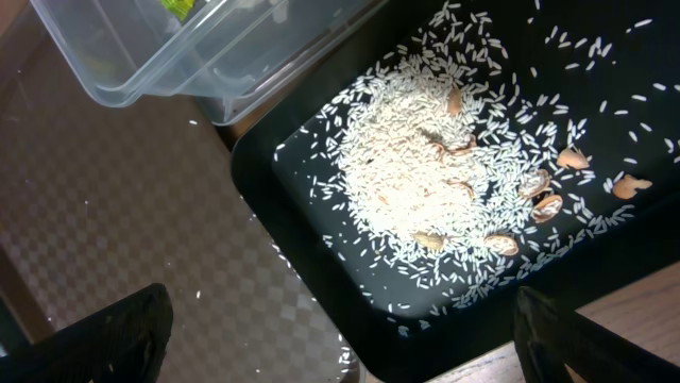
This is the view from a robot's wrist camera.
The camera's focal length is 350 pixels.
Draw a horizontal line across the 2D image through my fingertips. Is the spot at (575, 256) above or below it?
Above

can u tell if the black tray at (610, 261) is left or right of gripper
Right

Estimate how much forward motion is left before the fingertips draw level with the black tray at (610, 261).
8.3 cm

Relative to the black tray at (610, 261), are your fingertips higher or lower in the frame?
Lower

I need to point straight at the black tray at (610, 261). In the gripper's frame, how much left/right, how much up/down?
Right 14.9 cm, down 4.2 cm

